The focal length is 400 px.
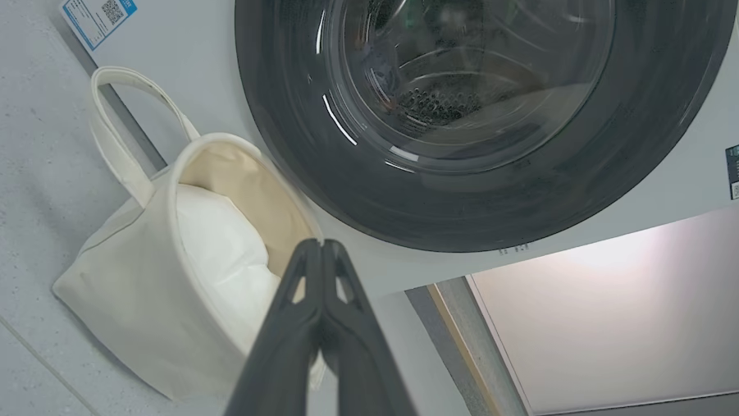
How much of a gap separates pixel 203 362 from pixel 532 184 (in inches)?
16.34

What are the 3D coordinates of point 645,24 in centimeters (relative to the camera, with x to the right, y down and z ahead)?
(25.2, -16.8, 38.2)

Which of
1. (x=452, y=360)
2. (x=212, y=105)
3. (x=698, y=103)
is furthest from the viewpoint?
(x=452, y=360)

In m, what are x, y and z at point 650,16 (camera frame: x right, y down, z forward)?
(0.253, -0.173, 0.377)

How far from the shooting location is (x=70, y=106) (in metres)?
0.526

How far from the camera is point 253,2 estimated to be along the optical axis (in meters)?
0.423

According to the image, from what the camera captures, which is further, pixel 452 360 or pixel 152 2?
pixel 452 360

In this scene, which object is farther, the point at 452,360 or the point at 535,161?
the point at 452,360

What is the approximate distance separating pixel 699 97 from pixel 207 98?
1.804ft

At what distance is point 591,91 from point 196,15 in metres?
0.468

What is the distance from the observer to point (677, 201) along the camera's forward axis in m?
0.475

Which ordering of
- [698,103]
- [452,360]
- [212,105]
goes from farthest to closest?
[452,360], [212,105], [698,103]

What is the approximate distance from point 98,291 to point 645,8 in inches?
23.63

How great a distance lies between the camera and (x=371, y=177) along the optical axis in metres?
0.517

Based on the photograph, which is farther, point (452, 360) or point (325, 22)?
point (452, 360)

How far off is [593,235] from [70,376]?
642mm

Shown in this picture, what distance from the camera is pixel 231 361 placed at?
393 mm

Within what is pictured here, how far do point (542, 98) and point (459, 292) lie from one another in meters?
1.175

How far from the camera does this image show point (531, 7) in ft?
1.400

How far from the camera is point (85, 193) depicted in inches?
19.83

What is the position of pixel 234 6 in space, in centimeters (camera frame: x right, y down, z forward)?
(-16.3, -24.3, 47.2)

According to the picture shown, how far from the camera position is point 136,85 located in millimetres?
424

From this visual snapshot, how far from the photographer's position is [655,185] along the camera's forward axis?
474mm
